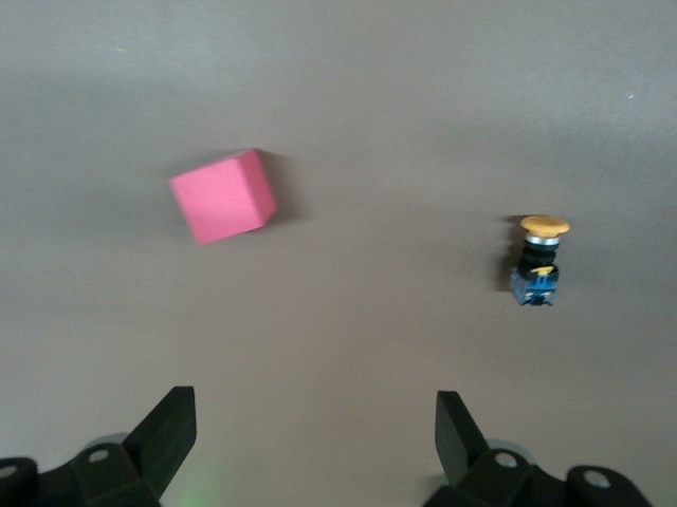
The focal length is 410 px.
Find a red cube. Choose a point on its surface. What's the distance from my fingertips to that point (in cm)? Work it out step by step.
Where the fingertips would meet: at (316, 412), depth: about 16.4 cm
Red cube: at (223, 194), depth: about 32.9 cm
Forward = object depth - fingertip depth = 32.9 - 16.4 = 16.5 cm
Right of the fingertips: about -8.5 cm
Down from the fingertips: about -11.3 cm
Total distance = sqrt(forward^2 + right^2 + down^2) = sqrt(16.5^2 + (-8.5)^2 + (-11.3)^2) = 21.7 cm
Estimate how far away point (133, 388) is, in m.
0.486
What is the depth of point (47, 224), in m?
0.412
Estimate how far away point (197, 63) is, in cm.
34.8
